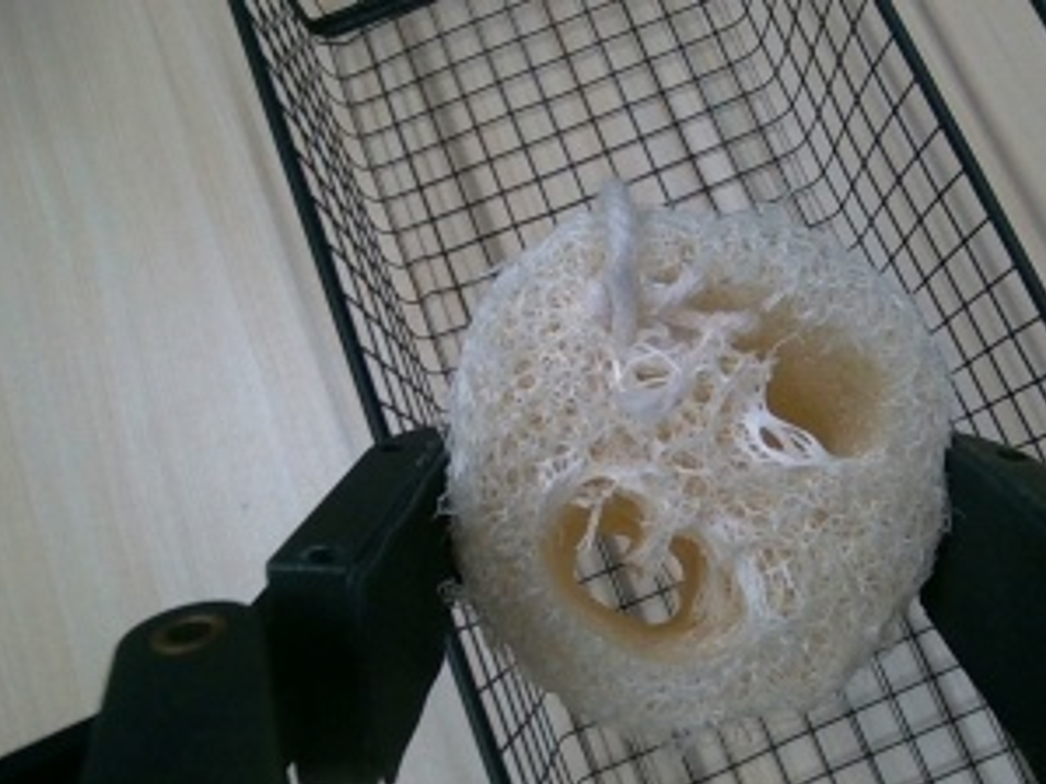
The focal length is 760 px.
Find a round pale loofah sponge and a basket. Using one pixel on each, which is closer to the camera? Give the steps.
Round pale loofah sponge: pixel (701, 393), depth: about 7.3 cm
Basket: pixel (460, 113), depth: about 26.5 cm
Comparison: 7.3 < 26.5
Closer: round pale loofah sponge
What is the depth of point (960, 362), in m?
0.244
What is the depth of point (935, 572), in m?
0.088
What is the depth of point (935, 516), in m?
0.078
